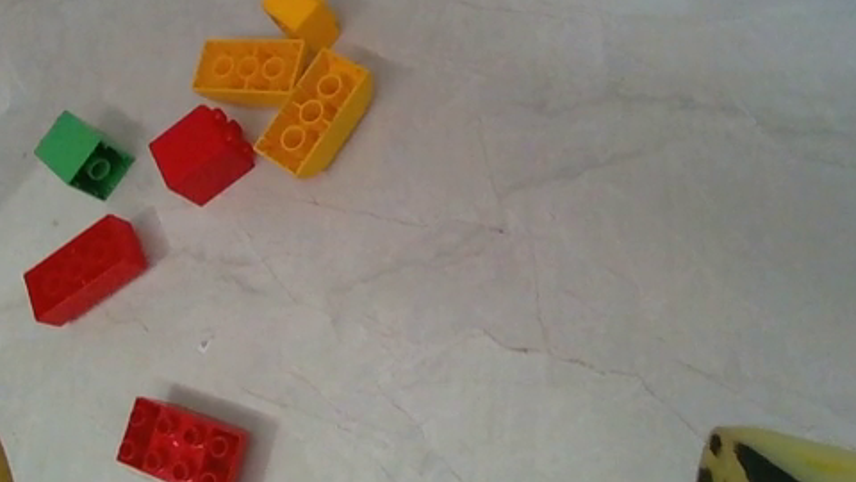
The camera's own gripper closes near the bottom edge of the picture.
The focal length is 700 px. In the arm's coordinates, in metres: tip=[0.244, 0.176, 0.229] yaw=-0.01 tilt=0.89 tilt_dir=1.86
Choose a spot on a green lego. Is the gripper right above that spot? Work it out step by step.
Green lego: pixel (82, 154)
Spot straight below the gripper: (533, 473)
Gap right in the picture ≈ -0.224 m
Gap up in the picture ≈ 0.168 m
Picture right, in the arm's axes = (cos(yaw), sin(yaw)) = (cos(-0.01), sin(-0.01)) = (1.000, -0.010)
Picture up, in the arm's axes = (-sin(yaw), cos(yaw)) = (0.010, 1.000)
Move = gap right × picture right + gap up × picture up = -0.224 × (1.000, -0.010) + 0.168 × (0.010, 1.000) = (-0.222, 0.170) m
New position = tip + move = (0.244, 0.176) + (-0.222, 0.170) = (0.022, 0.346) m
Length of the move = √((-0.222)² + 0.170²) = 0.280 m
Lined up (within 0.02 m)? 0.280 ≥ 0.02, so no
